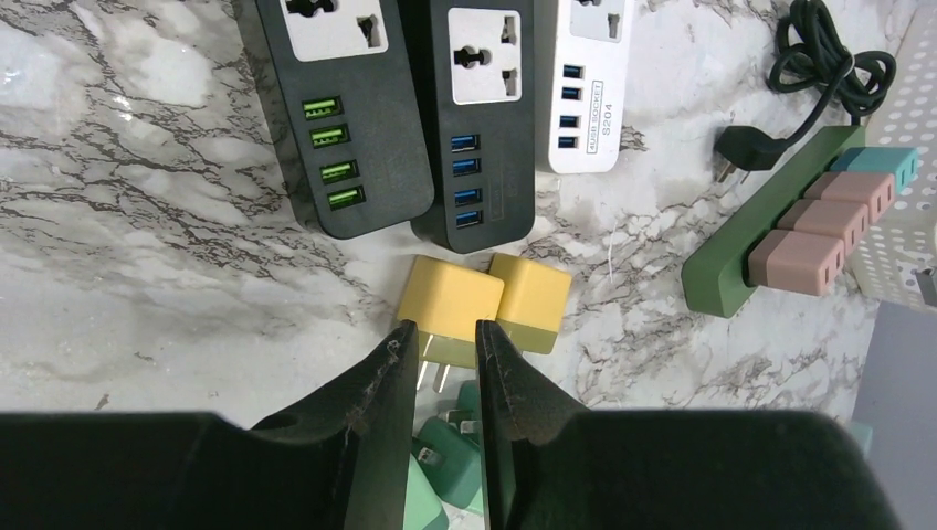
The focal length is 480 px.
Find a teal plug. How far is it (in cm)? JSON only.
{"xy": [893, 160], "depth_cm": 36.4}
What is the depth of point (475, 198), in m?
0.204
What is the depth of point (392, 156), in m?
0.177
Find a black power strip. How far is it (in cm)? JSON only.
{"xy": [326, 50], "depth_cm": 15.7}
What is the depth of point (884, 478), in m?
0.672
